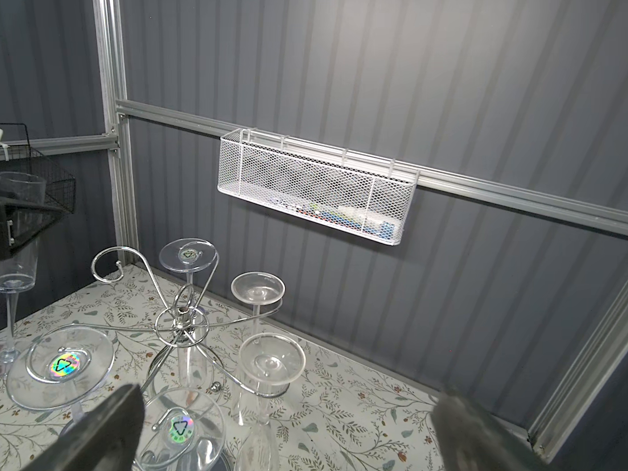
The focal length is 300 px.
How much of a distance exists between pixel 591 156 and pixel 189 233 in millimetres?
911

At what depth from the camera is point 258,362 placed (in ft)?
1.015

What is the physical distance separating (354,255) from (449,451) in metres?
0.630

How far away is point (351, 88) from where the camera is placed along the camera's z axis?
59.9 centimetres

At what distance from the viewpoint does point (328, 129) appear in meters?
0.642

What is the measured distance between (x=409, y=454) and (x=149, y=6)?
1.088 meters

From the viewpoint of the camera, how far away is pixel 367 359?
2.637 feet

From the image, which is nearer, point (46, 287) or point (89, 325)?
point (89, 325)

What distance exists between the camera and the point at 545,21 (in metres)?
0.482

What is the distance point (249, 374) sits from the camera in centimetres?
28.9

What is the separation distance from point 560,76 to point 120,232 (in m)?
1.129

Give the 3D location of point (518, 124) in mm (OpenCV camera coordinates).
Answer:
(343, -177, 536)

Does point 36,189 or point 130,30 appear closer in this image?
point 36,189

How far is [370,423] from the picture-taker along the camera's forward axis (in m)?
0.625

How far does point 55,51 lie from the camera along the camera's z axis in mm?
643

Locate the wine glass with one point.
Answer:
[18,260]

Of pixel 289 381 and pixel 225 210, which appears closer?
pixel 289 381

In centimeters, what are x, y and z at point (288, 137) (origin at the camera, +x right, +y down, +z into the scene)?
(-6.1, -20.6, 67.0)
